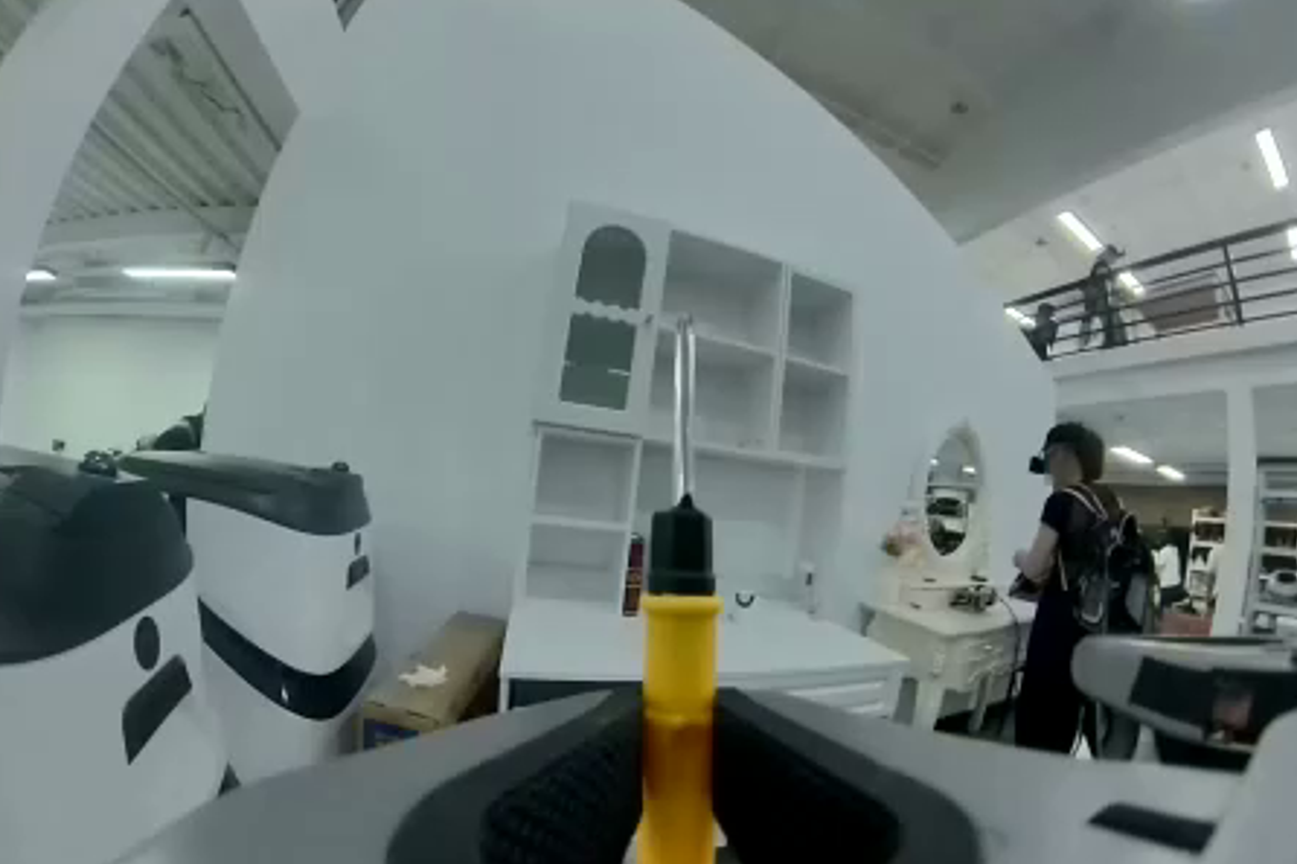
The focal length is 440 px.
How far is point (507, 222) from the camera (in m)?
1.35
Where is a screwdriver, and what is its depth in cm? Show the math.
Position in the image: (681, 731)
Edges: (646, 629), (716, 630)
Size in pixels = √((716 - 646)² + (630 - 629)²) = 70 px
True size ≈ 1.7 cm
Depth = focal length · true size / size in pixels = 440 · 1.7 / 70 = 10.7 cm
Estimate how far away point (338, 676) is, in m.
0.78
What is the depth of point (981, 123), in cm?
384.6
